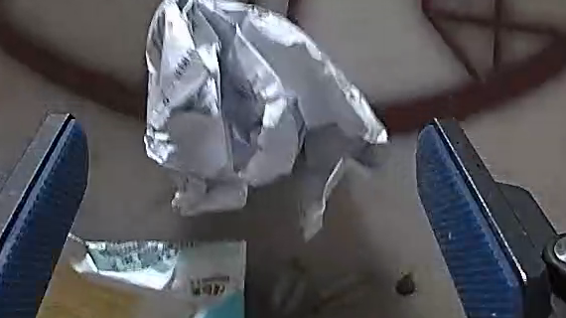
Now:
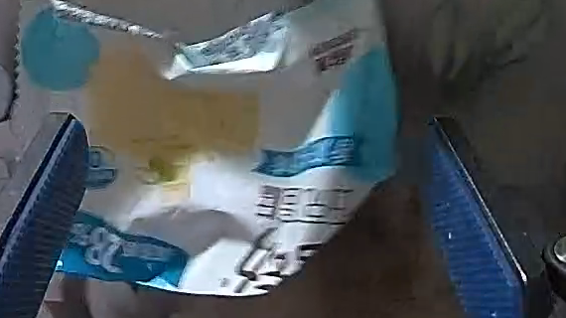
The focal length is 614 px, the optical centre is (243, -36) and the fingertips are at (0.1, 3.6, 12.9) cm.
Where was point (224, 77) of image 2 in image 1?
[122, 282]
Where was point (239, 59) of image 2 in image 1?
[133, 268]
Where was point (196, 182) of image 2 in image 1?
out of view
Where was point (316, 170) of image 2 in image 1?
out of view
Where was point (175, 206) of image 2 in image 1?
out of view
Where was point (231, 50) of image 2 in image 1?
[126, 258]
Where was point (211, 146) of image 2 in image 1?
out of view
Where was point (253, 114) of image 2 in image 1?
[136, 310]
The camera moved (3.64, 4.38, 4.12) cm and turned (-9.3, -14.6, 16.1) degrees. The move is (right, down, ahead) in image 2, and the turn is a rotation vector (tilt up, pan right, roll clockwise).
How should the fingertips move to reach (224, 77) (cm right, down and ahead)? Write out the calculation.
Match in image 1: (122, 282)
Lens distortion: noticeable, but triangulation still works here
Corrected for the turn = (122, 282) rotated by (9.3, 14.6, -16.1) degrees = (354, 163)
Parallax in x = 354 - 224 = 130 px
Pixels from centre = 354 - 243 = 111 px
Depth = (focal length * move right - pixels from centre * move ahead) / parallax = (614 * 3.64 - 111 * 4.12) / 130 = (2234.96 - 457.32) / 130 = 1777.64 / 130 = 13.7 cm
Right of the camera = (x - centre x) * depth / focal length = (224 - 243) * 13.7 / 614 = -0.4 cm
Down from the camera = (y - centre y) * depth / focal length = (77 - (-36)) * 13.7 / 614 = 2.5 cm
From the fingertips = (right, down, depth) - fingertips = (-0.4, 2.5, 13.7) - (0.1, 3.6, 12.9) = (-0.5, -1.1, 0.8) cm
Is that point where the fingertips would close? maybe
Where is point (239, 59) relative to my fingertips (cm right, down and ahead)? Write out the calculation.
Match in image 1: (133, 268)
Lens distortion: noticeable, but triangulation still works here
Corrected for the turn = (133, 268) rotated by (9.3, 14.6, -16.1) degrees = (361, 150)
Parallax in x = 361 - 239 = 122 px
Pixels from centre = 361 - 243 = 118 px
Depth = (focal length * move right - pixels from centre * move ahead) / parallax = (614 * 3.64 - 118 * 4.12) / 122 = (2234.96 - 486.16) / 122 = 1748.8 / 122 = 14.3 cm
Right of the camera = (x - centre x) * depth / focal length = (239 - 243) * 14.3 / 614 = -0.1 cm
Down from the camera = (y - centre y) * depth / focal length = (59 - (-36)) * 14.3 / 614 = 2.2 cm
From the fingertips = (right, down, depth) - fingertips = (-0.1, 2.2, 14.3) - (0.1, 3.6, 12.9) = (-0.2, -1.4, 1.4) cm
Is that point where the fingertips would close? no
